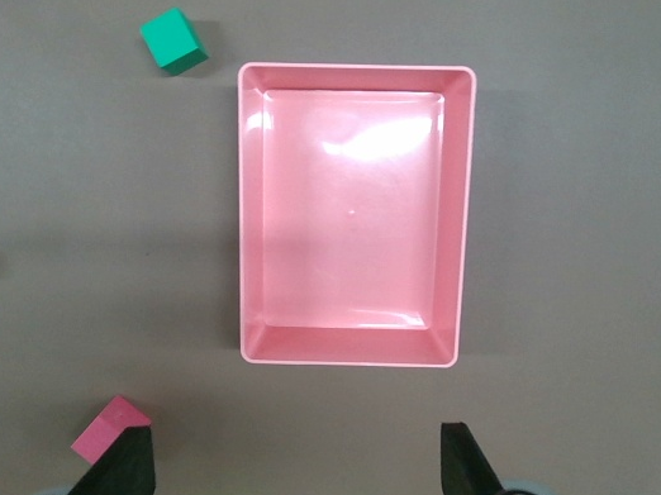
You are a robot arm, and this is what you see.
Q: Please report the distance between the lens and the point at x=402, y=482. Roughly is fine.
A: 676 mm
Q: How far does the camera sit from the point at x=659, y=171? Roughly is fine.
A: 601 mm
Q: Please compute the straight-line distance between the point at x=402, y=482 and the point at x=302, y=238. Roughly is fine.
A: 370 mm
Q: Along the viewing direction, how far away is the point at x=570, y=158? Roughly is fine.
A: 600 mm
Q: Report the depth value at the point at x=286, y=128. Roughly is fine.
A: 597 mm
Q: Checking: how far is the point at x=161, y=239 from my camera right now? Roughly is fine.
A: 624 mm
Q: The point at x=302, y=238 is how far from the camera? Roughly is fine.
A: 621 mm
